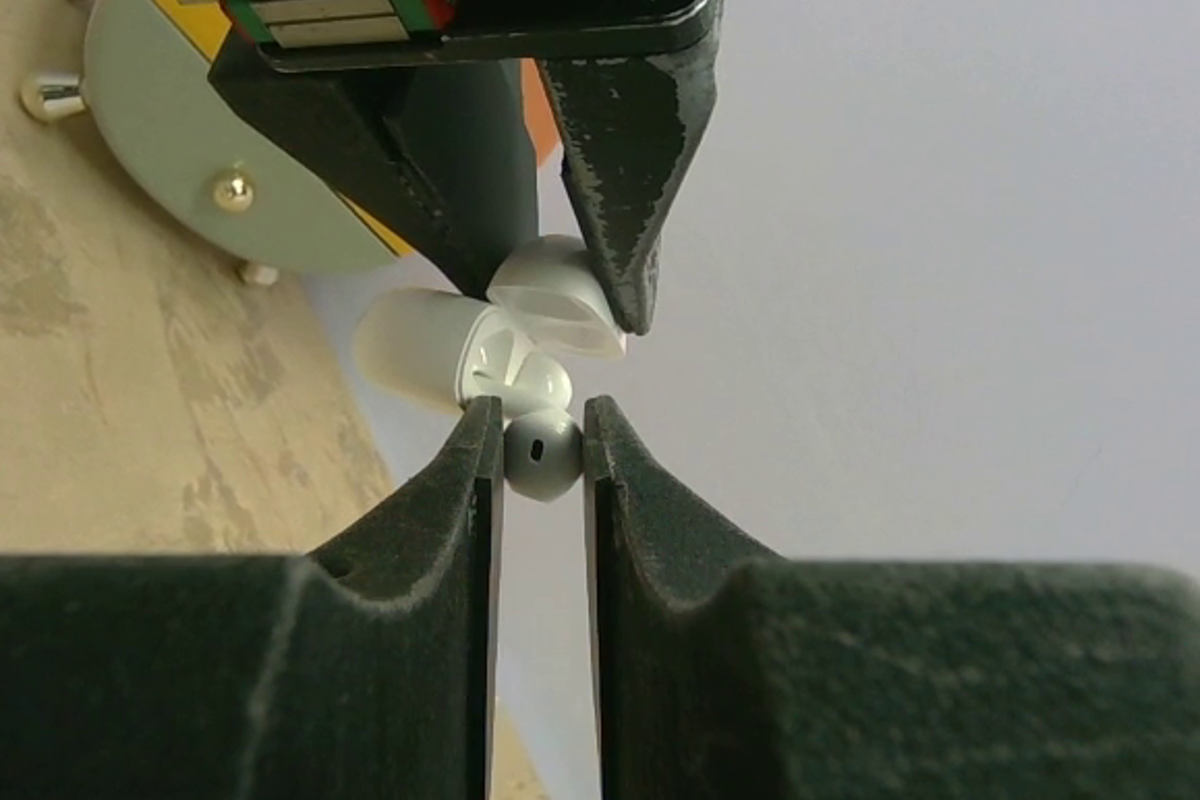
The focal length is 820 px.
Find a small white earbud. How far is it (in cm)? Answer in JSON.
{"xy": [544, 440], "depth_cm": 13.7}
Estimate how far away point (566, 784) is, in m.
0.596
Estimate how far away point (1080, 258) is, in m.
0.527
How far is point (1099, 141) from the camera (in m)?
0.522
